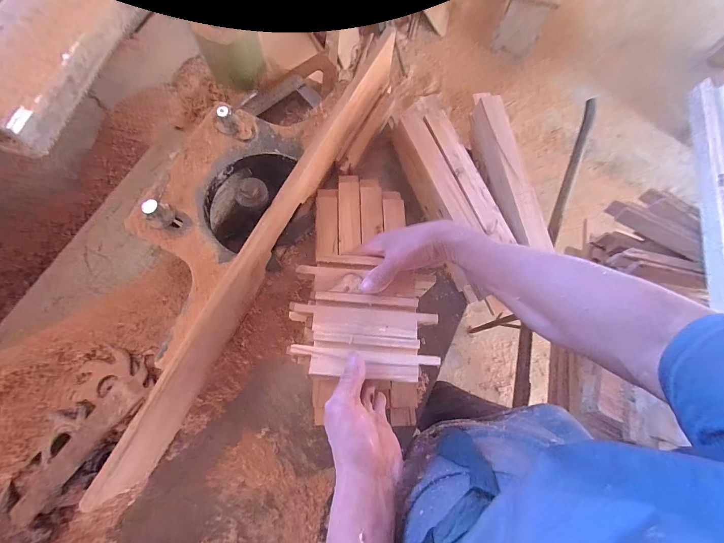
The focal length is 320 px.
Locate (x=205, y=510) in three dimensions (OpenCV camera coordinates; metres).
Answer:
(-0.229, 0.351, 0.475)

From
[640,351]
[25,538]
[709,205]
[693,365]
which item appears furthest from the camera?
[709,205]

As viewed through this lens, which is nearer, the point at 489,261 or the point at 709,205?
the point at 489,261

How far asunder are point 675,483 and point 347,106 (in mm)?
581

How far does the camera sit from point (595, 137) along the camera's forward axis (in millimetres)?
1633

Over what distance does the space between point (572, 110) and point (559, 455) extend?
182.8 cm

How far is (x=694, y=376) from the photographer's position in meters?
0.23

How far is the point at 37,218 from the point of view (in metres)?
1.05

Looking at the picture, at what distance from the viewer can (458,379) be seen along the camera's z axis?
131.8 centimetres

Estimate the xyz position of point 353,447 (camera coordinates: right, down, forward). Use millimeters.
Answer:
(-8, 162, 299)

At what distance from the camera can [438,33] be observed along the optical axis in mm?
1690

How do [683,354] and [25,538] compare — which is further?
[25,538]

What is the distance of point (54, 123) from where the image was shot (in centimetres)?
24.7

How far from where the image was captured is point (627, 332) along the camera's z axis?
277 mm

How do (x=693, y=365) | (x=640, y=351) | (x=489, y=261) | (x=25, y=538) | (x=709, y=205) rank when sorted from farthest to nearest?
(x=709, y=205) > (x=25, y=538) > (x=489, y=261) > (x=640, y=351) > (x=693, y=365)

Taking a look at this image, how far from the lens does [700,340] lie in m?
0.24

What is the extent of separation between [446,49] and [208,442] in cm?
201.3

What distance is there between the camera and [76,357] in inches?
20.36

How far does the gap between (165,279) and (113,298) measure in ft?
0.29

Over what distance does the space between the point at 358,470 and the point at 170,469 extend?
1.211 feet

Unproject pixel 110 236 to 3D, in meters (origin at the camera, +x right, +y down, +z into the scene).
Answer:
(-0.455, -0.064, 0.587)

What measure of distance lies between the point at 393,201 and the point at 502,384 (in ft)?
3.55

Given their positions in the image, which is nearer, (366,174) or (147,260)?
(147,260)
